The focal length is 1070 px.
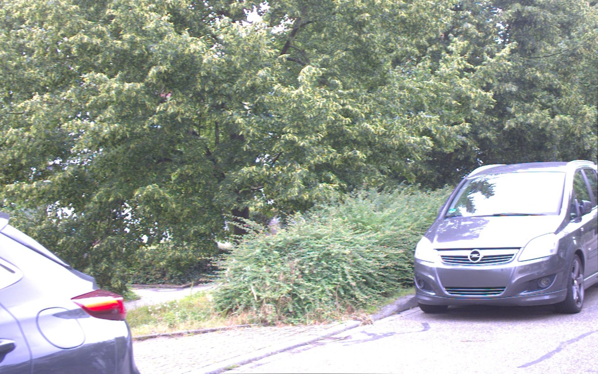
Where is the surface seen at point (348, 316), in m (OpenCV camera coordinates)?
(0.55, 1.42, 11.48)

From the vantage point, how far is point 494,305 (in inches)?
420

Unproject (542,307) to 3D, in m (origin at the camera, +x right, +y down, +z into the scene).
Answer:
(2.46, 1.24, 10.68)

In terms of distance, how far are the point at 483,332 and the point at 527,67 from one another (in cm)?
1333

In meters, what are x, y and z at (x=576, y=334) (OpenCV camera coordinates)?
(2.58, 1.39, 9.86)

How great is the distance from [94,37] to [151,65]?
898 mm

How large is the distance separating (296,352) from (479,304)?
2214 millimetres

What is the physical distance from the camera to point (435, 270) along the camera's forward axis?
36.7ft

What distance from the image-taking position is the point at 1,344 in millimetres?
3585

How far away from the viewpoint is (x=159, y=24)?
14.6 metres

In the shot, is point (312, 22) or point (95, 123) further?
point (312, 22)

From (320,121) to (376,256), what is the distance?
2706mm

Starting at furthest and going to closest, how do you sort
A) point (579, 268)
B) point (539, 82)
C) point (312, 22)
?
point (539, 82) → point (312, 22) → point (579, 268)

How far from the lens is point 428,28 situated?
1546 cm

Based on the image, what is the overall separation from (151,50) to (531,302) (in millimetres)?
6360

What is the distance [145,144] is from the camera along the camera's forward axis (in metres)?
14.6

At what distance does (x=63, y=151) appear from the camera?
619 inches

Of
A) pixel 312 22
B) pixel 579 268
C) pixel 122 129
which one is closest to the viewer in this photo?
pixel 579 268

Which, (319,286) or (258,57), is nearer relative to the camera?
(319,286)

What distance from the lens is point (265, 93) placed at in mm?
14685

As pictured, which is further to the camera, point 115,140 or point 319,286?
point 115,140

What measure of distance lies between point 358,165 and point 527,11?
918 cm

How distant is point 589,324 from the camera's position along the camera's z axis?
10.4 metres
